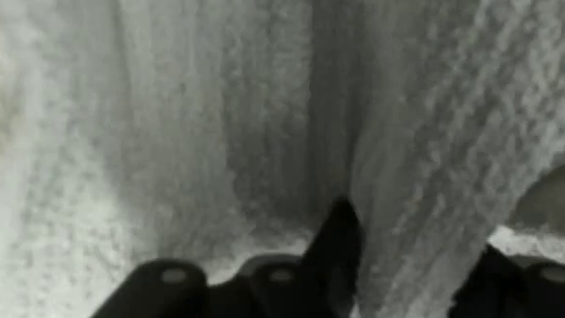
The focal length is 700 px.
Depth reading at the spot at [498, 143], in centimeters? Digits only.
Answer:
13.3
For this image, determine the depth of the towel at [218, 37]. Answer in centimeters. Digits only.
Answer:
14.0
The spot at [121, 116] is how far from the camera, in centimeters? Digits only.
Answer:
14.5
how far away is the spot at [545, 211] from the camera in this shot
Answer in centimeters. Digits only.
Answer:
15.4
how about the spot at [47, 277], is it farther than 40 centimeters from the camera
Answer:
no
